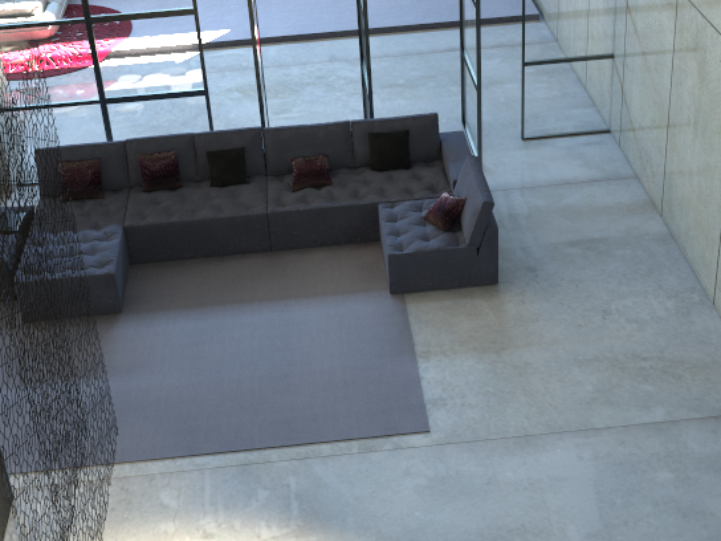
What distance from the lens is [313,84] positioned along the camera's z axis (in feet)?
45.3

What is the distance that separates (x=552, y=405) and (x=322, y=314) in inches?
85.0

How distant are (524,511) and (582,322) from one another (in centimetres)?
216

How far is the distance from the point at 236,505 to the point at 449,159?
4096 millimetres

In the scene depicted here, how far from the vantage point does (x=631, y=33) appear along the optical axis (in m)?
11.1

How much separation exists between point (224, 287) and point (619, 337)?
3.44 metres

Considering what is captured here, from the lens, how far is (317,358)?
31.1ft

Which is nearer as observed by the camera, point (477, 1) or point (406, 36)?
point (477, 1)

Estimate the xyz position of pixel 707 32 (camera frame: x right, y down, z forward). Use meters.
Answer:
(2.75, -1.88, 9.08)

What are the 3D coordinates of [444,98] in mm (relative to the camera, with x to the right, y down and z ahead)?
(971, -1978, 13271)

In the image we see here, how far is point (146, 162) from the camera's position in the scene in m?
10.9

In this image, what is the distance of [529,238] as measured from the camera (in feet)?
35.3

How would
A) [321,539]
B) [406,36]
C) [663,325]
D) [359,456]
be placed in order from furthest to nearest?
[406,36]
[663,325]
[359,456]
[321,539]

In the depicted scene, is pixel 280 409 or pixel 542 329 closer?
pixel 280 409

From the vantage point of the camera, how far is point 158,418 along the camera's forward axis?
29.5ft

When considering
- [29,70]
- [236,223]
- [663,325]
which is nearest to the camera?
[663,325]

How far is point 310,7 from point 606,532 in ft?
31.9

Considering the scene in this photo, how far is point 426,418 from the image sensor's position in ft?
29.0

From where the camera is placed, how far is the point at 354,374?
30.5 feet

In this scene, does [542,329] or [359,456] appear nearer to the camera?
[359,456]

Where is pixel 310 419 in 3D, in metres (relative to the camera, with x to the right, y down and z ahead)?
(-0.37, 1.10, 8.88)

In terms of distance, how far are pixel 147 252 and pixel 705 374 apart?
16.3 ft

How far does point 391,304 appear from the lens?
10024 mm
